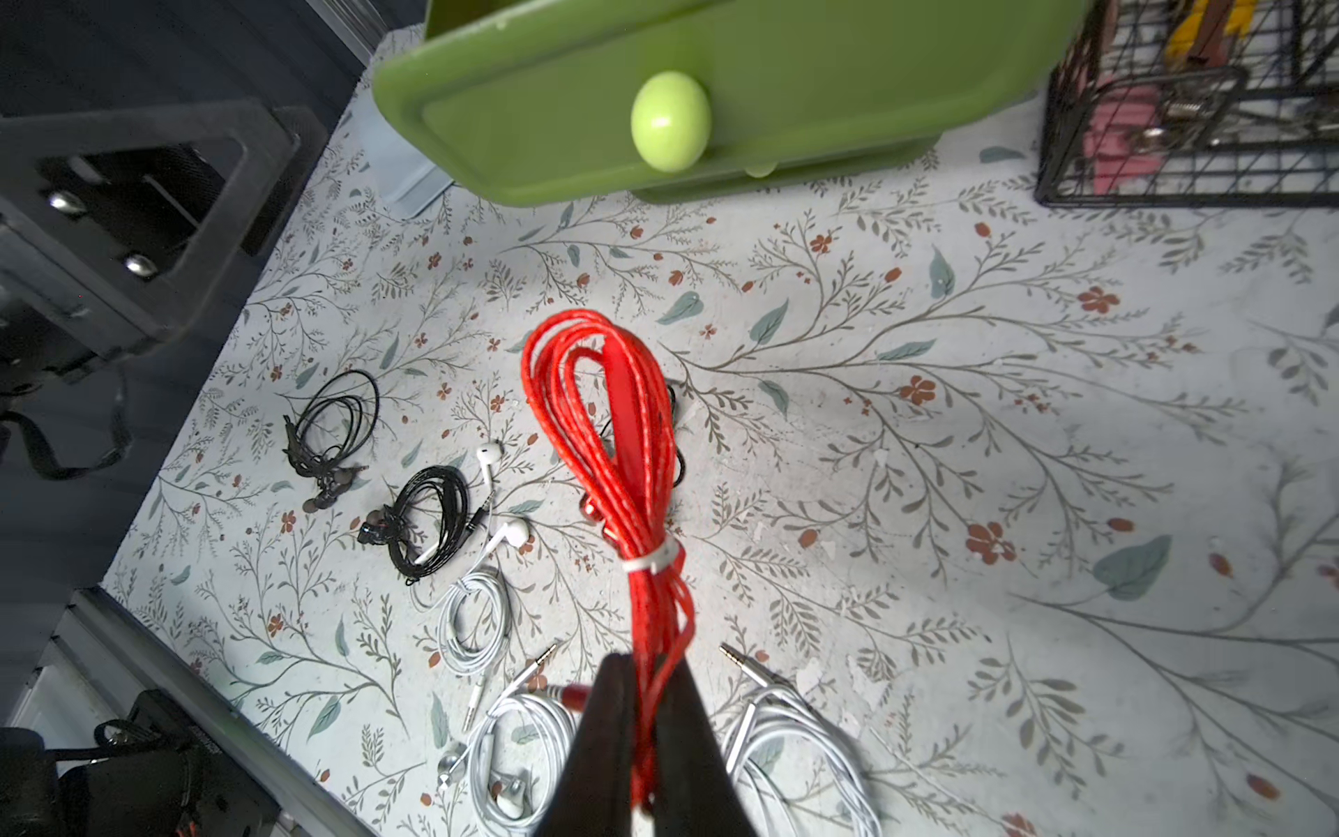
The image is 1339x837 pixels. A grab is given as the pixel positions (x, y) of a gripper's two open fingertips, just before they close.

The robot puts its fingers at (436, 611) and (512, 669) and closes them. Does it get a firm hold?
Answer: Yes

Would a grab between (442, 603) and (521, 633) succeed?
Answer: Yes

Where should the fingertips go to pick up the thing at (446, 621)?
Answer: [[444, 673], [512, 573]]

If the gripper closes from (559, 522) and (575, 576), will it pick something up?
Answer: No

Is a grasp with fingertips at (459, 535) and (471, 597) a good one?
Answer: No

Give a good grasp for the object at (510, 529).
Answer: [[498, 520], [512, 571]]

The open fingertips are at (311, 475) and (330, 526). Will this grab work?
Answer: No

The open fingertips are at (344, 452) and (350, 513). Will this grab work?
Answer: Yes

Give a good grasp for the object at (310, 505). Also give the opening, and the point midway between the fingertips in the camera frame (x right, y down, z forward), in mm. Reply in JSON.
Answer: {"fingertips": [[302, 518], [368, 464]], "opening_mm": 76, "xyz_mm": [-265, 64, 395]}

